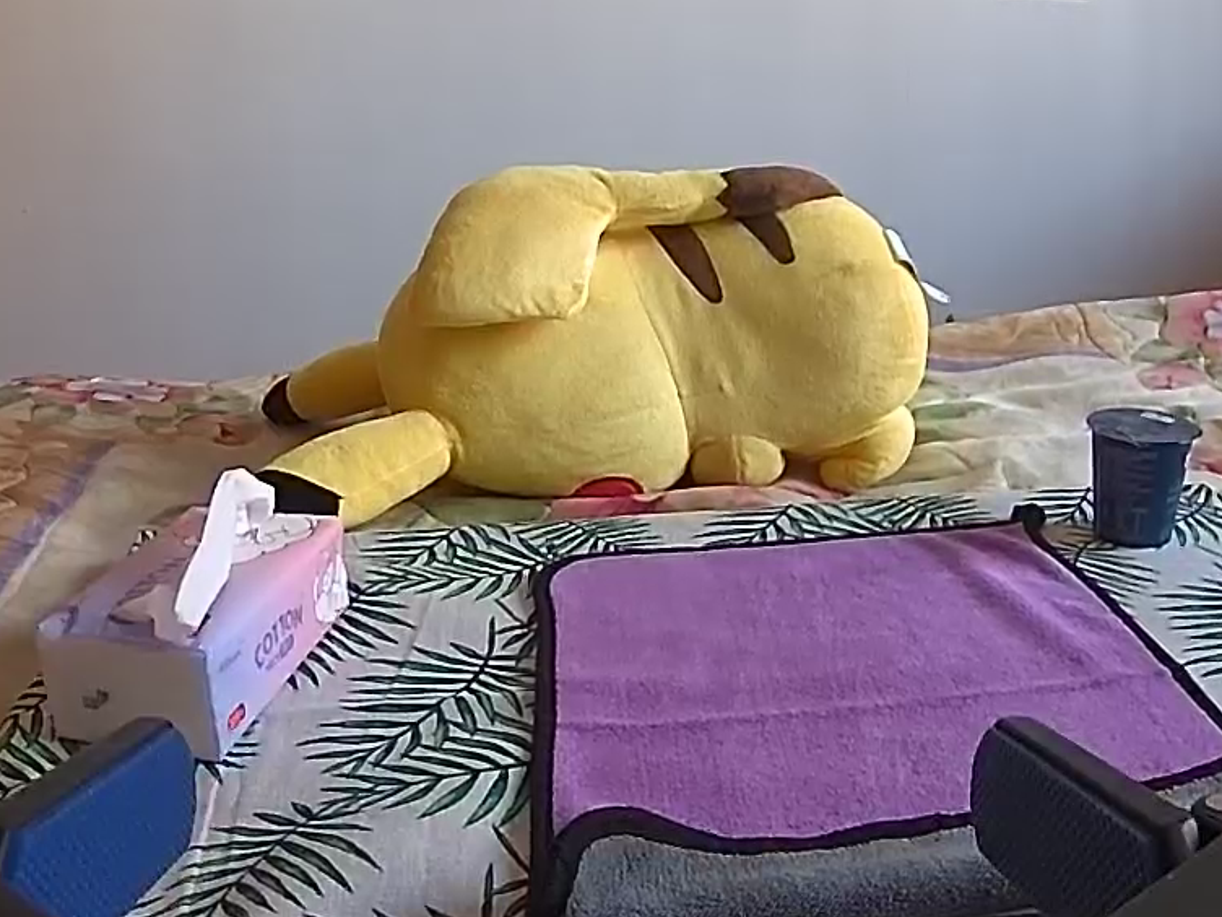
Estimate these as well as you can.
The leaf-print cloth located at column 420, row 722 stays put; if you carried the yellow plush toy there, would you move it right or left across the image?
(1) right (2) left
(2) left
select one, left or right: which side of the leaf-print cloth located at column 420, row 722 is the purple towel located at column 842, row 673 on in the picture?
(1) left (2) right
(2) right
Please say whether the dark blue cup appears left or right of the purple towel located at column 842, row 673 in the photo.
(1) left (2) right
(2) right
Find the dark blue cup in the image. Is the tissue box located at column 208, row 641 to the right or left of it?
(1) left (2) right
(1) left
